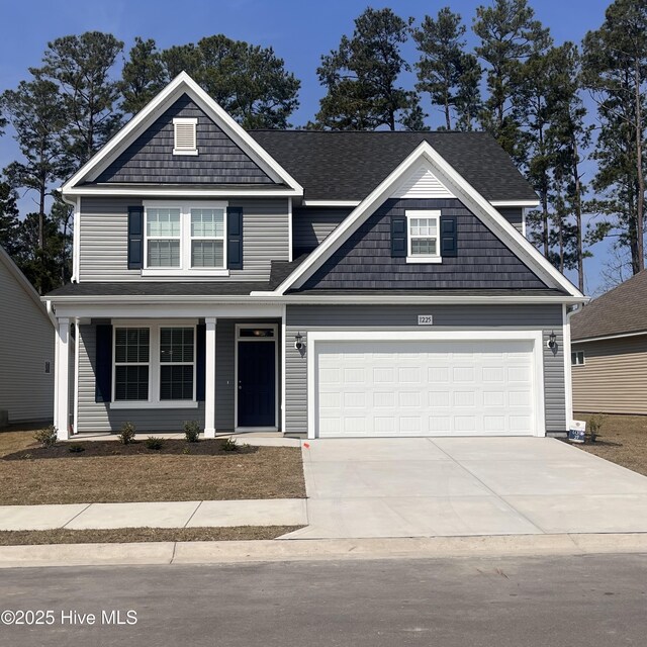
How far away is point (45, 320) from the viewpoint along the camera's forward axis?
29422 millimetres

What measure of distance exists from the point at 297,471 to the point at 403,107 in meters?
35.0

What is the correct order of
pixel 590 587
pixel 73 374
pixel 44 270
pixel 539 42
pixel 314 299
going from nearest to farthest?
pixel 590 587 → pixel 314 299 → pixel 73 374 → pixel 44 270 → pixel 539 42

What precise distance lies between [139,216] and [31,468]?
7.02m

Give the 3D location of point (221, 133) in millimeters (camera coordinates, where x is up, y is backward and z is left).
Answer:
(4511, -19062, 2418)

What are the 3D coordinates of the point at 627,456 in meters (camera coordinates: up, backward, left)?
(-2.46, -14.85, -5.63)

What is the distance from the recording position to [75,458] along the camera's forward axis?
1447 cm

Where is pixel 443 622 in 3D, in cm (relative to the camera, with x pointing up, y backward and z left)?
(-226, -605, -90)

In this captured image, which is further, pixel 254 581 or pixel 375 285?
pixel 375 285

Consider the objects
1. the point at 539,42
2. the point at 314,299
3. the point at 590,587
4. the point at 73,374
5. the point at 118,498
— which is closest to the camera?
the point at 590,587

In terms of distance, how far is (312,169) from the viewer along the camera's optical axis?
69.3 feet

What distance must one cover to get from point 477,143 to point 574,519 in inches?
601

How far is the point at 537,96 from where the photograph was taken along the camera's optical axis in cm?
4356

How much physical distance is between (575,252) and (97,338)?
107ft

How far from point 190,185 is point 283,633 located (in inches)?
557

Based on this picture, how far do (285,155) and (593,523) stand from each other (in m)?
14.8

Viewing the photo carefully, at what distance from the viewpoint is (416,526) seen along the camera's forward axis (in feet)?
31.7

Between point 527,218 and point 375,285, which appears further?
point 527,218

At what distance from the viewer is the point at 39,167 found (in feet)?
159

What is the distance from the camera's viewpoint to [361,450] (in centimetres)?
1531

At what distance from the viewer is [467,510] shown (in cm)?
1048

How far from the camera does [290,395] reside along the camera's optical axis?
55.4 ft

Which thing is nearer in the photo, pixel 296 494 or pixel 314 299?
pixel 296 494
